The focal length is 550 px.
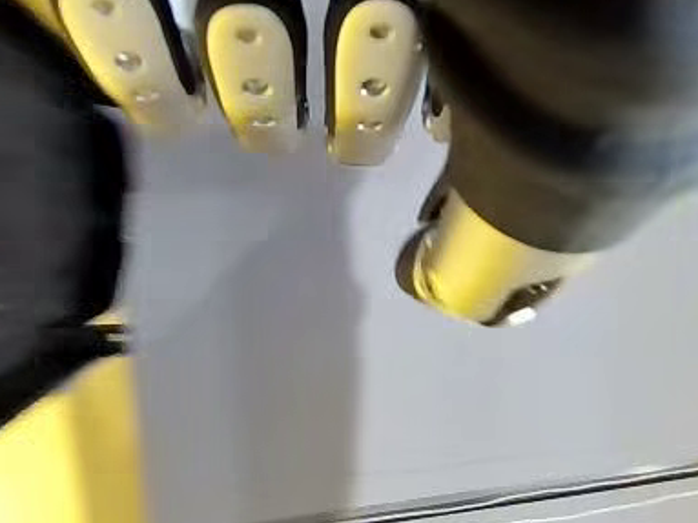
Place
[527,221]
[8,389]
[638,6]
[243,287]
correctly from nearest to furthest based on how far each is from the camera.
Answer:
1. [638,6]
2. [527,221]
3. [8,389]
4. [243,287]

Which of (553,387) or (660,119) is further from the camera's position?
(553,387)

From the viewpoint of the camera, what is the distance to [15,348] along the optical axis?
0.491ft

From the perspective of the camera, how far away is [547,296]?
0.115 meters

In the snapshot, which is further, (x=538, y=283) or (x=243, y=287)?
(x=243, y=287)

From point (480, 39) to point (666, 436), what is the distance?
1.174m

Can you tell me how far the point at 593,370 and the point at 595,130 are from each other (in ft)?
3.265

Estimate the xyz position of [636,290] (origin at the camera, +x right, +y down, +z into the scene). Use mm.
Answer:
(495, 47, 954)

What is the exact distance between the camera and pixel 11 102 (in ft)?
0.413

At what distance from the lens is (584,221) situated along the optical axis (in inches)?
3.16

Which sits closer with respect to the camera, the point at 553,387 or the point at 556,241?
the point at 556,241

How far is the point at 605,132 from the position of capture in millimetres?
63

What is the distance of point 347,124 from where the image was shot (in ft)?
0.344

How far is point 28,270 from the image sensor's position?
0.482 feet

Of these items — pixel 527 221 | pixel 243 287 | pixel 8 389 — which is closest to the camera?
pixel 527 221

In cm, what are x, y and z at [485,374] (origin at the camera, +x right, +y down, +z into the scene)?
(22.1, 17.9, 89.9)

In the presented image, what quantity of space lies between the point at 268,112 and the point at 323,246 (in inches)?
26.53

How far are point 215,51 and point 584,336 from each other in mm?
960

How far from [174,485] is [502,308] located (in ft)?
2.561

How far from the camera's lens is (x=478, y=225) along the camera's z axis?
0.091 m

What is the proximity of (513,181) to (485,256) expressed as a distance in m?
0.022

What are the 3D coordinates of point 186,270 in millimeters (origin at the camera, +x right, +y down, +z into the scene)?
(-214, 10, 728)

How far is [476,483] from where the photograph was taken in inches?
36.62
